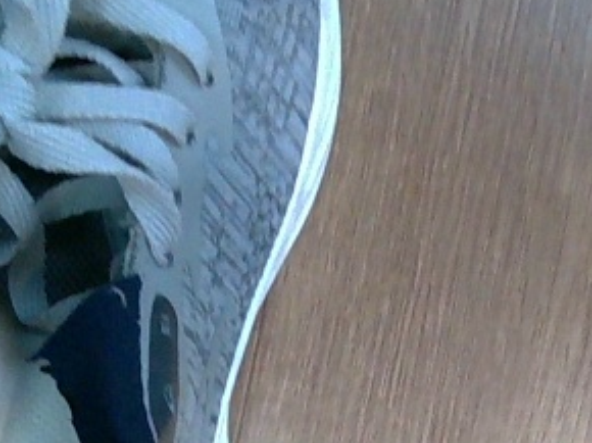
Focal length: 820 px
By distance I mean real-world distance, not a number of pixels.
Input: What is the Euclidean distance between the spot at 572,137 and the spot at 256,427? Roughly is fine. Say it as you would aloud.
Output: thirteen centimetres
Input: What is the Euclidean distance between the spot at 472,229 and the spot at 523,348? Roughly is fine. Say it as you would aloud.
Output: four centimetres
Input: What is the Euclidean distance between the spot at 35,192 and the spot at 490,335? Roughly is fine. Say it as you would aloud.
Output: fourteen centimetres
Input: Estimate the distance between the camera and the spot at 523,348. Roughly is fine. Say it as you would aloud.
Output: twenty-four centimetres
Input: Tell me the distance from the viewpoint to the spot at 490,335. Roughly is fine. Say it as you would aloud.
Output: twenty-four centimetres
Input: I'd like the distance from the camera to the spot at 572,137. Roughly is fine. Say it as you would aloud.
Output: twenty-four centimetres
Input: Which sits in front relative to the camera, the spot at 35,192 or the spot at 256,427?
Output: the spot at 35,192
